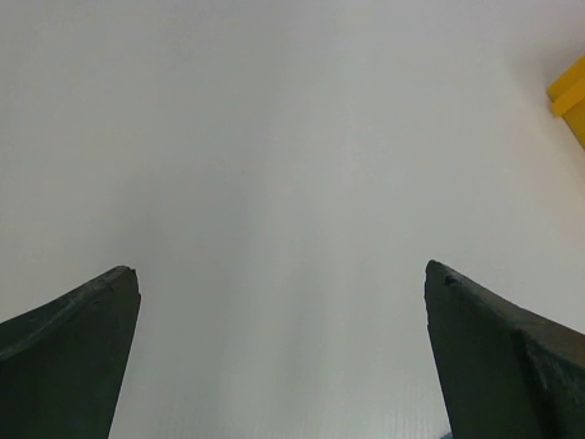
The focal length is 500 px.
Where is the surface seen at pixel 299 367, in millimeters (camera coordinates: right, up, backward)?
(5, -105, -358)

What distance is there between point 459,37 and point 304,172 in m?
0.226

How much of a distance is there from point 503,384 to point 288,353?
275mm

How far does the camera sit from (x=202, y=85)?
428mm

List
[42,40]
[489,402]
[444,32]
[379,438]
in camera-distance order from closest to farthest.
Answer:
[489,402], [379,438], [42,40], [444,32]

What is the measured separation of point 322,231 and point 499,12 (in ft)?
1.044

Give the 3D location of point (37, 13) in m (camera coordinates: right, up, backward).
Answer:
(-0.224, 0.181, -0.427)

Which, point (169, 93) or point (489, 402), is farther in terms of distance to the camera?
point (169, 93)

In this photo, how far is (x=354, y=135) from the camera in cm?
43.6

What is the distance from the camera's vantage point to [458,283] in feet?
0.410

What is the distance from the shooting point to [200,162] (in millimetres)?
402

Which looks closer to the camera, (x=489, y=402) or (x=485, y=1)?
(x=489, y=402)

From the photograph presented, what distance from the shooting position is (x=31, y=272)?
1.146ft

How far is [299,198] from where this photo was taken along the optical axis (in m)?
0.405

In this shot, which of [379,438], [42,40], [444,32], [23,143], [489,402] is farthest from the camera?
[444,32]

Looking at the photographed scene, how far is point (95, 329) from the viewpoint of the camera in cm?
11.4

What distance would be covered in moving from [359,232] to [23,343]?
333 mm

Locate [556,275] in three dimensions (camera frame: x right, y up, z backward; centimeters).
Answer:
(21.8, -4.6, -41.9)

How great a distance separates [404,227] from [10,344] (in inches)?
13.99

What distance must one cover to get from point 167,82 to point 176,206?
0.375 ft

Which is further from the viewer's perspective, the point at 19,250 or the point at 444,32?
the point at 444,32

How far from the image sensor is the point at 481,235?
0.421 m

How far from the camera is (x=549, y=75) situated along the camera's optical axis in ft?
1.636
